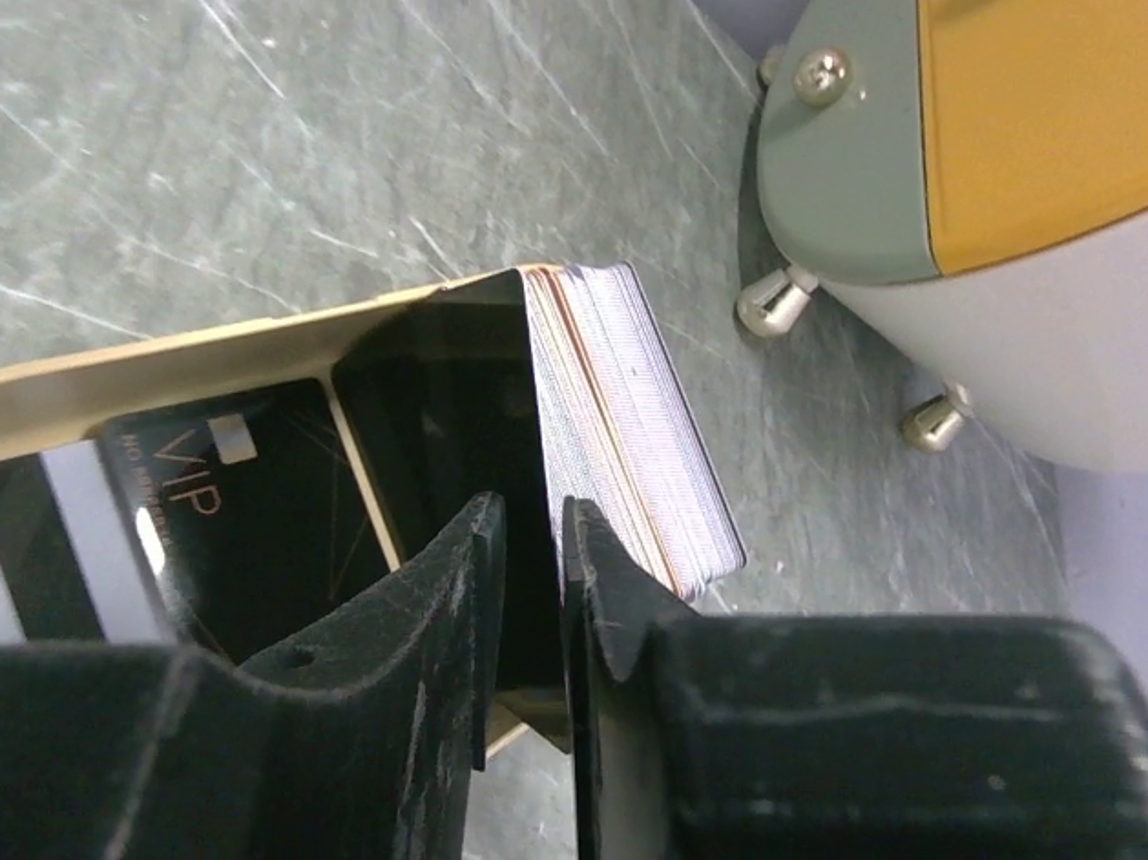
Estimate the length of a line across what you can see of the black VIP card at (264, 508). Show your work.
Physical size ≈ 5.1 cm
Opposite edges: (143, 552), (354, 477)
Apparent size = √((354 - 143)² + (552 - 477)²) = 224 px
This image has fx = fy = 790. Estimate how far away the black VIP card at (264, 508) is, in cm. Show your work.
Distance = focal length · physical size / apparent size = 790 · 5.1 / 224 = 18.0 cm
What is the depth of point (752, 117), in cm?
39.2
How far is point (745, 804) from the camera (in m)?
0.03
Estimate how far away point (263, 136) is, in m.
0.22
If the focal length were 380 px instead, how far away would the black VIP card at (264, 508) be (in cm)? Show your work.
Distance = focal length · physical size / apparent size = 380 · 5.1 / 224 = 8.7 cm
